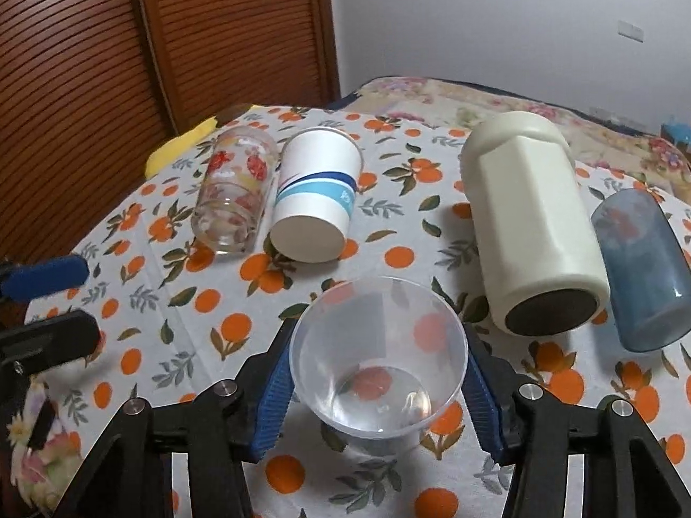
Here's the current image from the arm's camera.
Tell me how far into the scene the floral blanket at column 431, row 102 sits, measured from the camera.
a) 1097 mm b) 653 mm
a) 1097 mm
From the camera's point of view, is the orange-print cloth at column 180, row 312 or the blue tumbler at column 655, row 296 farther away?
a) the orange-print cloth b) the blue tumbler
a) the orange-print cloth
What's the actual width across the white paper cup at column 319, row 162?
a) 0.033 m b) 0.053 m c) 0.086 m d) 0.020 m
b) 0.053 m
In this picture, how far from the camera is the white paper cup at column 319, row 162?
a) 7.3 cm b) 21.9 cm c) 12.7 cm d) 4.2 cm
b) 21.9 cm
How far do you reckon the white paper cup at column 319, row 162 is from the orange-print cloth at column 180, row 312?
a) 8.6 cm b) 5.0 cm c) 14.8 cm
c) 14.8 cm
